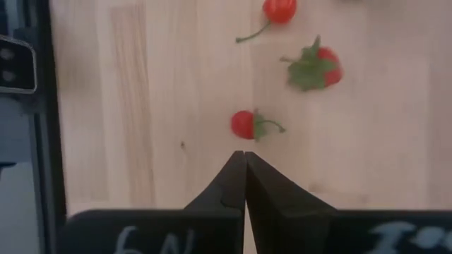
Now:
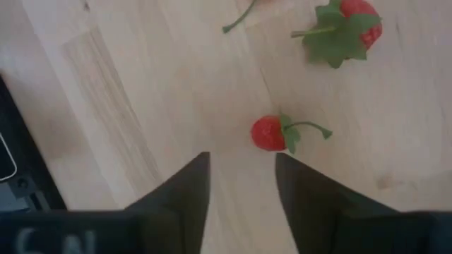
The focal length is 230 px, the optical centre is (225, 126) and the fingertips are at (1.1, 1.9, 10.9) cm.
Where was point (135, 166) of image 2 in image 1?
[132, 121]
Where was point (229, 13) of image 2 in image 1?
[244, 29]
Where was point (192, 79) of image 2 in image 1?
[201, 68]
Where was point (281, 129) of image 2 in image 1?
[253, 123]
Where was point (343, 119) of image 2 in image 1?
[299, 128]
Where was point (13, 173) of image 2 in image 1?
[32, 90]
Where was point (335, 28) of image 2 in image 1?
[309, 63]
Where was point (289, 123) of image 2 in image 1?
[260, 120]
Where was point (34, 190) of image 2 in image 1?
[40, 111]
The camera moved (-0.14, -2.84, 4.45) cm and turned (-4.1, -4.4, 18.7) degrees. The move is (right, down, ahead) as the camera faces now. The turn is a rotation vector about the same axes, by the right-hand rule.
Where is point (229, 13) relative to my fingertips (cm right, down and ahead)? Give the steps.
Same point in image 1: (244, 29)
Lens distortion: small
Without the rotation = (244, 29) rotated by (4.1, 4.4, -18.7) degrees = (226, 5)
Shift in y = 5 - 13 = -8 px, too small to triangulate
Depth by eye: about 14.9 cm
Right of the camera = (x - centre x) * depth / focal length = (229 - 225) * 14.9 / 230 = 0.3 cm
Down from the camera = (y - centre y) * depth / focal length = (13 - 126) * 14.9 / 230 = -7.3 cm
From the fingertips = (right, down, depth) - fingertips = (0.3, -7.3, 14.9) - (1.1, 1.9, 10.9) = (-0.8, -9.2, 4.0) cm
Is that point where the fingertips would close? no
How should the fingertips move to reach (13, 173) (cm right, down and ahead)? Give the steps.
Same point in image 1: (32, 90)
Lens distortion: small
Without the rotation = (32, 90) rotated by (4.1, 4.4, -18.7) degrees = (56, 134)
Shift in x = 56 - 13 = 43 px
Pixels from centre = 56 - 225 = -169 px
Depth = (focal length * move right - pixels from centre * move ahead) / shift = (230 * (-0.14) - (-169) * 4.45) / 43 = (-32.2 - (-752.05)) / 43 = 719.85 / 43 = 16.7 cm
Right of the camera: about -15.6 cm
Down from the camera: about 3.5 cm
From the fingertips = (right, down, depth) - fingertips = (-15.6, 3.5, 16.7) - (1.1, 1.9, 10.9) = (-16.7, 1.6, 5.8) cm
Is that point where the fingertips would close? no
